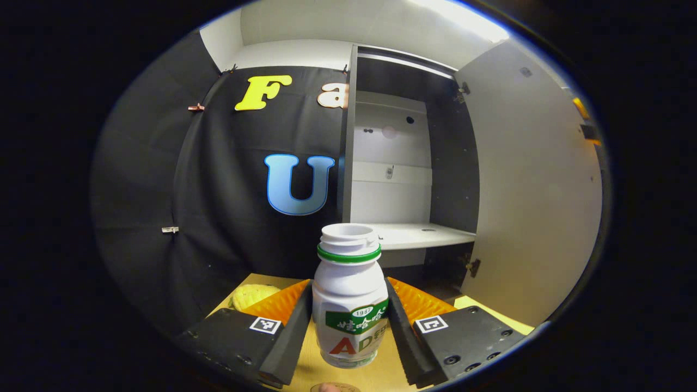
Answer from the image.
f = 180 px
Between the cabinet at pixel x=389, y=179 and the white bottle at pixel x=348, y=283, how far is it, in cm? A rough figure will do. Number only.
57
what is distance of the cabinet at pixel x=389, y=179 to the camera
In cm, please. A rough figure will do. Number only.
62
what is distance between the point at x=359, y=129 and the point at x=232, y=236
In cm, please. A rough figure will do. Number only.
76
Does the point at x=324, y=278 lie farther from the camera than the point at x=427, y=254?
No
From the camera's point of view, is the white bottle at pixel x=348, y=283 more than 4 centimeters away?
Yes
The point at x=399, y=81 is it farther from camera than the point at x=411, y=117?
No
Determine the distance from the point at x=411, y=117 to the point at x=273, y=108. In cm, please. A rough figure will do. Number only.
67
